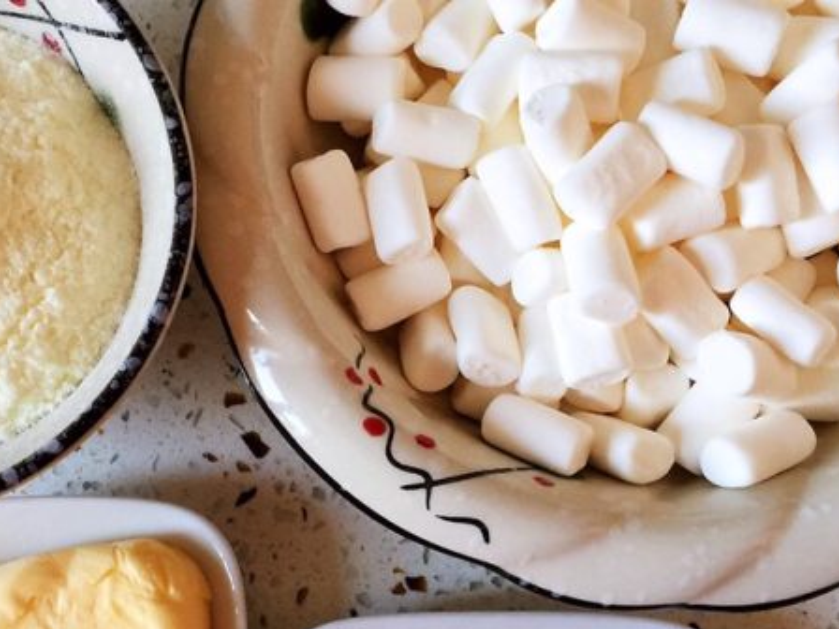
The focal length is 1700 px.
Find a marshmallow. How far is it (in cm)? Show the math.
Pixel: (536, 435)
Edges: (485, 412), (587, 455)
Size in the image = √((587 − 485)² + (455 − 412)²) = 111 px
Real size ≈ 2.2 cm
Depth = focal length × real size / size in the image = 1700 × 2.2 / 111 = 33.7 cm
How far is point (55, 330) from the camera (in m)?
0.34
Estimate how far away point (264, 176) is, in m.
0.34
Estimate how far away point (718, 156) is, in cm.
33.1
